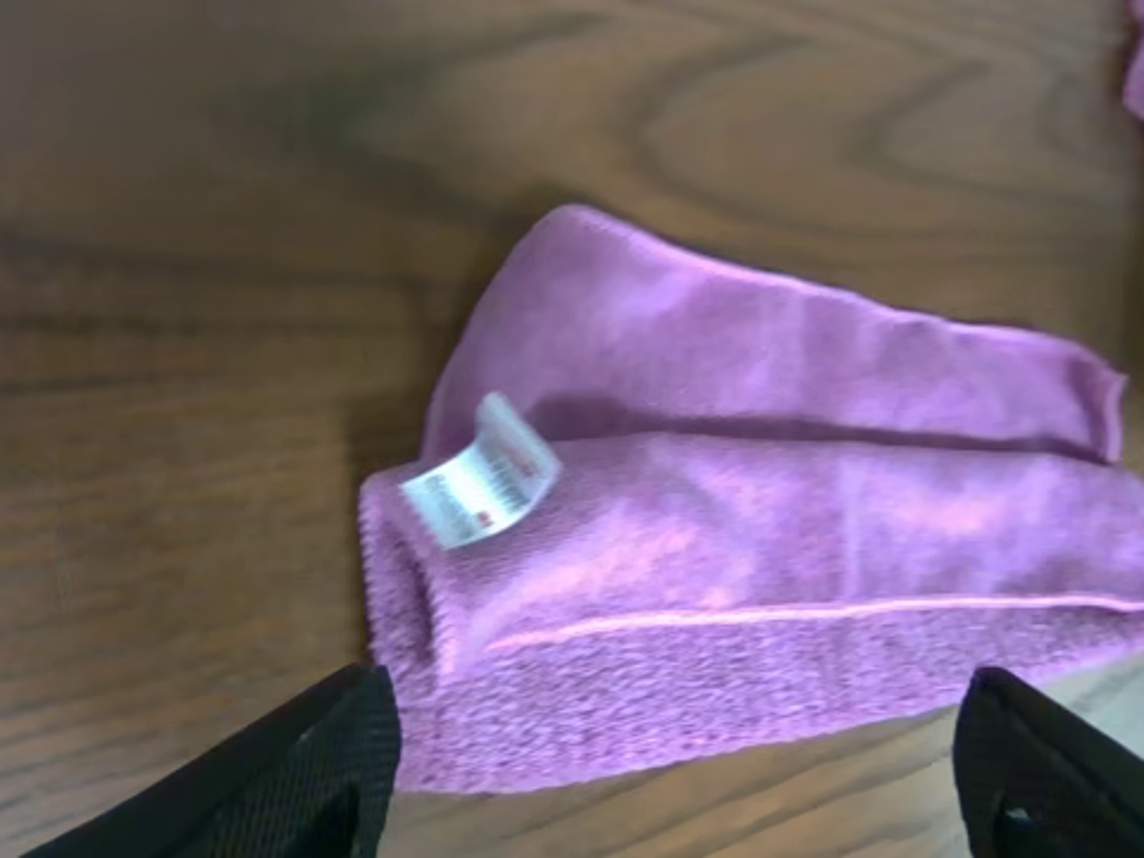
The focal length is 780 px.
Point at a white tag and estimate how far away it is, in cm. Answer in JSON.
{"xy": [482, 489], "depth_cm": 17.2}
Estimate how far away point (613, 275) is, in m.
0.219
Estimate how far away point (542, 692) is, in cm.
19.5
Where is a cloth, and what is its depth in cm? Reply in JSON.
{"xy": [842, 523], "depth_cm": 24.7}
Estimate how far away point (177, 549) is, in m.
0.164
